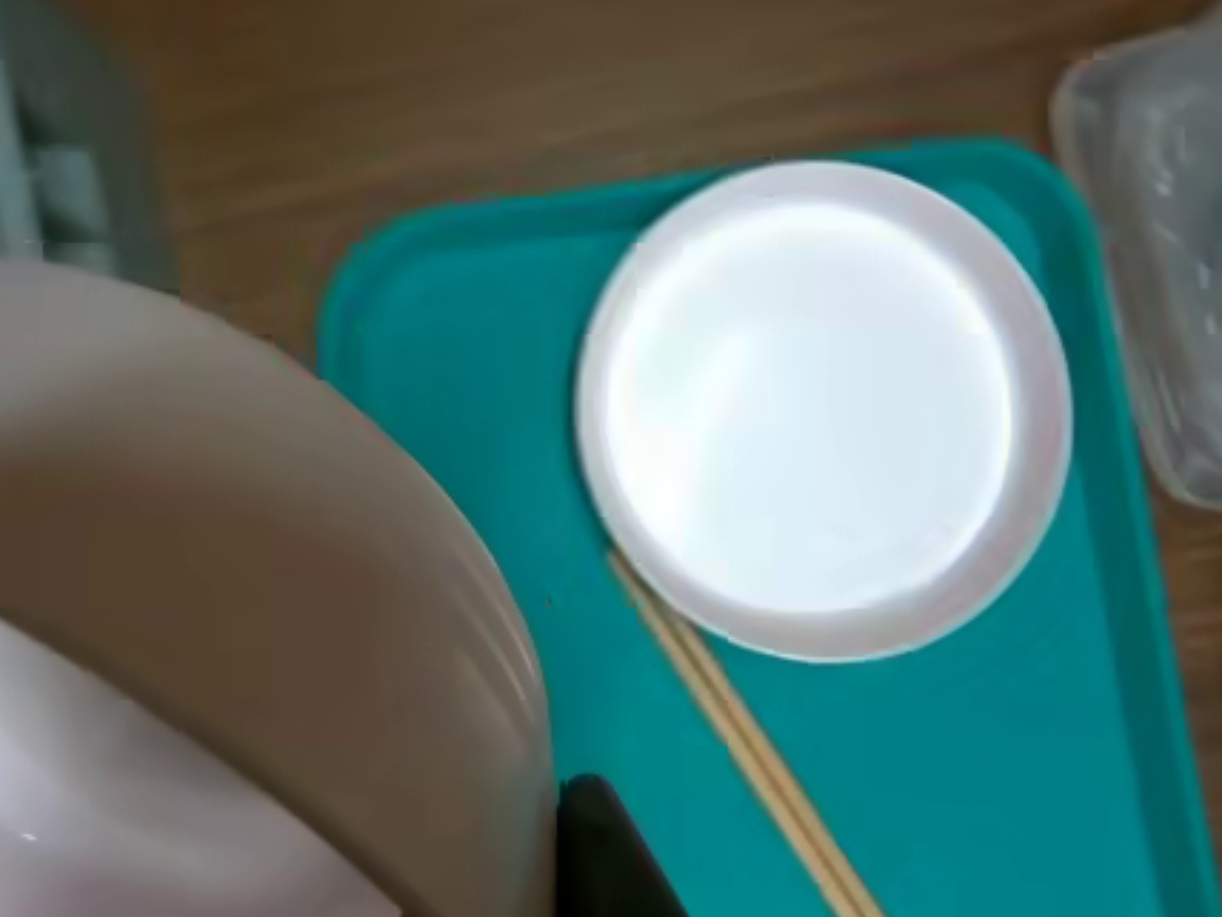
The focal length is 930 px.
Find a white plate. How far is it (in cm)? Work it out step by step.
Position in the image: (826, 395)
Edge pixels: (823, 164), (823, 658)
Size in the image = 658 - 164 = 494 px
True size ~ 18.5 cm
Depth = focal length * true size / size in the image = 930 * 18.5 / 494 = 34.8 cm
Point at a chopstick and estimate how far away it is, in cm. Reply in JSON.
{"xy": [758, 758], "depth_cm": 35.4}
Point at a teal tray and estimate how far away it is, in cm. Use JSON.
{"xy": [986, 752], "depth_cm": 36.0}
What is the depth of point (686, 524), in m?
0.35
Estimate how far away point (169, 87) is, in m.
0.36
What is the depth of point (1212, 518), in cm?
37.5
